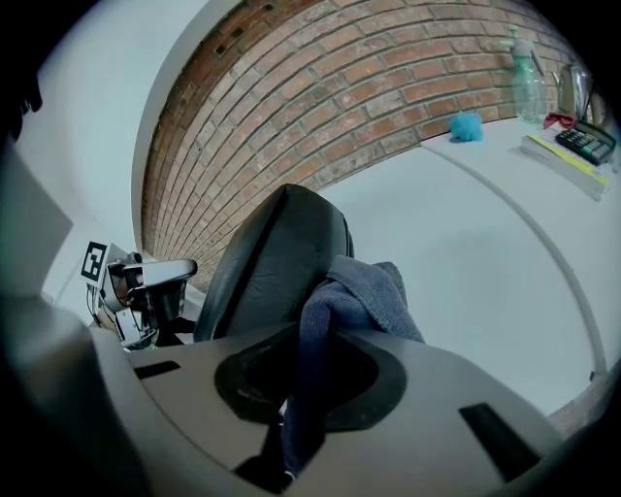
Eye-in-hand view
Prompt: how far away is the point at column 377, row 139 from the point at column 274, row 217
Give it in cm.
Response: Just about 44.0 cm.

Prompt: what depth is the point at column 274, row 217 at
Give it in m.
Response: About 0.169 m from the camera.

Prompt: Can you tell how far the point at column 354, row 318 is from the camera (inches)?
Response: 3.7 in, roughly.

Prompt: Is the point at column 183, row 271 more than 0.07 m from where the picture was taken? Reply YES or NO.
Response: YES

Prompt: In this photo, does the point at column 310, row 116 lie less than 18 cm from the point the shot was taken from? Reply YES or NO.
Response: NO

